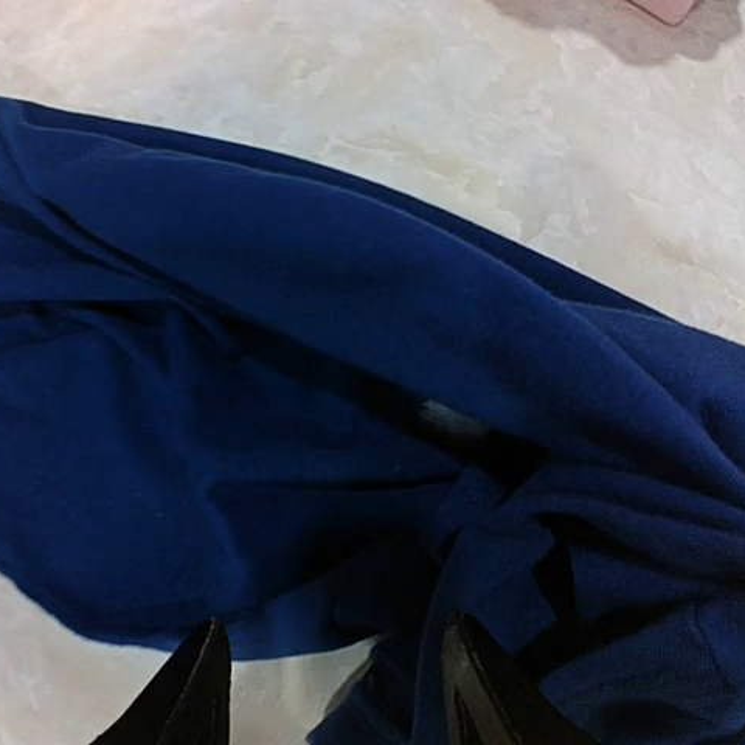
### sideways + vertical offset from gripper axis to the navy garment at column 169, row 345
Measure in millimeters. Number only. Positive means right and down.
[-51, -26]

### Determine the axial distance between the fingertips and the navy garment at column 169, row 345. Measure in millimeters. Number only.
88

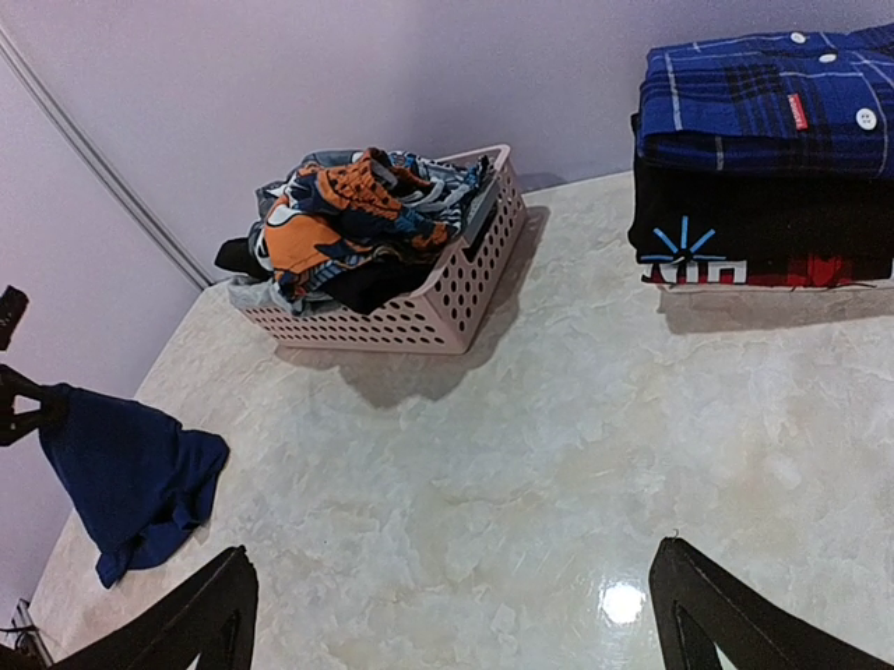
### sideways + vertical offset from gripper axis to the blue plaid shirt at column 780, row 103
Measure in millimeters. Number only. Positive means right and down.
[186, -120]

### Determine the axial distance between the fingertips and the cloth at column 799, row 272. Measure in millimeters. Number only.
179

